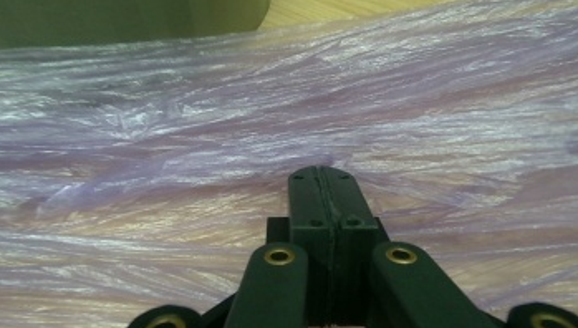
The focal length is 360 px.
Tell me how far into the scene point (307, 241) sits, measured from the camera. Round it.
about 8 centimetres
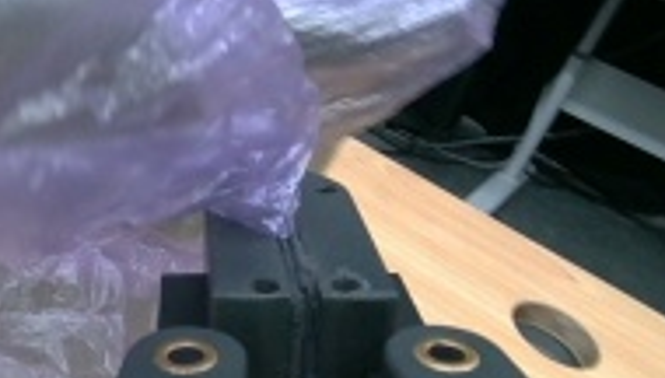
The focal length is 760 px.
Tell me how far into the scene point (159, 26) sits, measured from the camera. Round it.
about 9 centimetres
